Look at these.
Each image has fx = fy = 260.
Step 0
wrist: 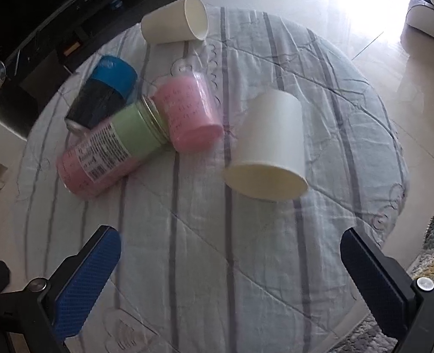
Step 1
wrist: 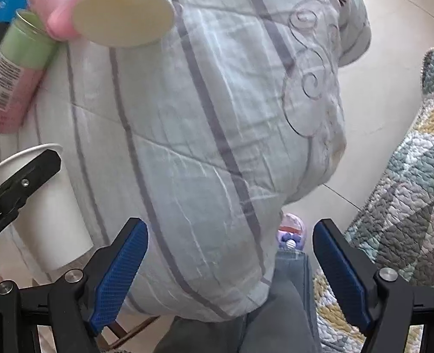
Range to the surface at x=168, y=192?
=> 18.6 cm
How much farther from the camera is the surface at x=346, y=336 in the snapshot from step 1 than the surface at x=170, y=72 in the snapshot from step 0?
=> 9.8 cm
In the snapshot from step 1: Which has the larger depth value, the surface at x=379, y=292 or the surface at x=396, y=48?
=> The surface at x=396, y=48
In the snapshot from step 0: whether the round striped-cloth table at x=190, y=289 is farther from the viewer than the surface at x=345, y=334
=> No
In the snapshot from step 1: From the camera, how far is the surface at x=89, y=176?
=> 21.4 cm
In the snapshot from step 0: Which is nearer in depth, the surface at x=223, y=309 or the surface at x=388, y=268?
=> The surface at x=388, y=268
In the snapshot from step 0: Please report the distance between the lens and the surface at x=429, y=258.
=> 51.8 cm
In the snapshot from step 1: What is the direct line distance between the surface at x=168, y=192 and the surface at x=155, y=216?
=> 2.3 cm
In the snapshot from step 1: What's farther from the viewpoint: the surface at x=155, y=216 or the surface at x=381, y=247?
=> The surface at x=381, y=247
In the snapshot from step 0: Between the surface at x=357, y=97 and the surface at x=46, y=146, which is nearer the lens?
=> The surface at x=357, y=97
